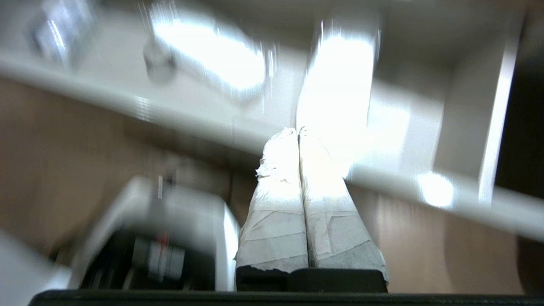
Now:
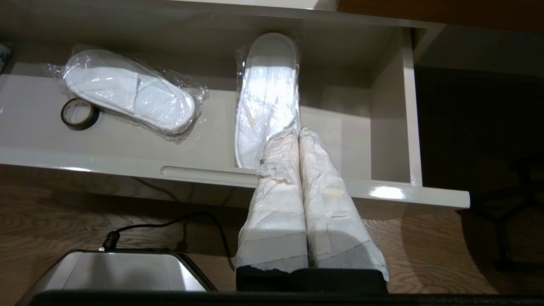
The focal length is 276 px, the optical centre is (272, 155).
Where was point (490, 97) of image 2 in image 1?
out of view
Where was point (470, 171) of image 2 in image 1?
out of view
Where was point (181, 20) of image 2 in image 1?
out of view
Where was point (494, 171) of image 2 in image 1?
out of view
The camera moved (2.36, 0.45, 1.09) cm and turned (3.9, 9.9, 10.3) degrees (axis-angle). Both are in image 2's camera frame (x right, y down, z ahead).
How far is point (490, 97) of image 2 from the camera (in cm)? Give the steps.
Same point in image 1: out of view, so can't triangulate
Depth ≈ 91.9 cm
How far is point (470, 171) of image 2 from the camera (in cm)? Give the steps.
Same point in image 1: out of view, so can't triangulate
Depth ≈ 84.7 cm
